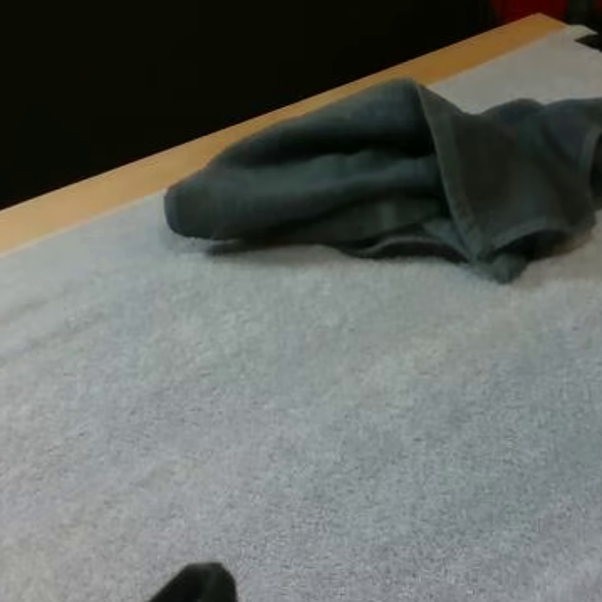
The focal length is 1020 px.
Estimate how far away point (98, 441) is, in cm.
52.8
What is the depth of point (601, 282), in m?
0.614
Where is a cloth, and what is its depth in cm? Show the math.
Pixel: (388, 171)
Endpoints: (418, 252), (430, 92)
Apparent size = √((430 - 418)² + (252 - 92)²) = 160 px
True size ≈ 10.0 cm
Depth = focal length × true size / apparent size = 1020 × 10.0 / 160 = 63.8 cm
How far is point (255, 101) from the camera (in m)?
0.894
